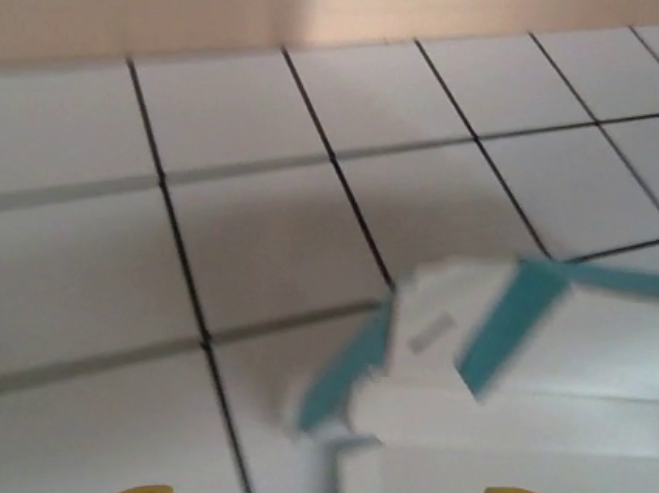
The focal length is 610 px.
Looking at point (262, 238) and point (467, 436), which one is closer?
point (467, 436)

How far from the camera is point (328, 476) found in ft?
0.840

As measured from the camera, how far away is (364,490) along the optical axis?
0.838ft

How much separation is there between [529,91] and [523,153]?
6.5cm

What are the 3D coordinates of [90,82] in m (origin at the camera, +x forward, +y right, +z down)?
(0.365, -0.141, -0.096)

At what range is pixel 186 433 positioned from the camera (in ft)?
0.839

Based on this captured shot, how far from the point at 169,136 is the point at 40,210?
0.083 meters

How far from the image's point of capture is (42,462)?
23.8 cm

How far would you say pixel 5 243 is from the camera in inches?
11.54

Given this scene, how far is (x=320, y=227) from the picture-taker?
1.098 ft

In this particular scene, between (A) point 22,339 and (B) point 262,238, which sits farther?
(B) point 262,238

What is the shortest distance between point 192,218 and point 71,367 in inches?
3.88

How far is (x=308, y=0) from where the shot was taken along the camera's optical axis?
39.4cm

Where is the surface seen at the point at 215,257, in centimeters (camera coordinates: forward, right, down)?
(31.1, -5.8, 0.6)

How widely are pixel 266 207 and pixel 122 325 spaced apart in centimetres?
10.1

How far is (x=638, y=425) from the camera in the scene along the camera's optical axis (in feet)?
0.981

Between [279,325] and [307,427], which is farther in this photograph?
[279,325]
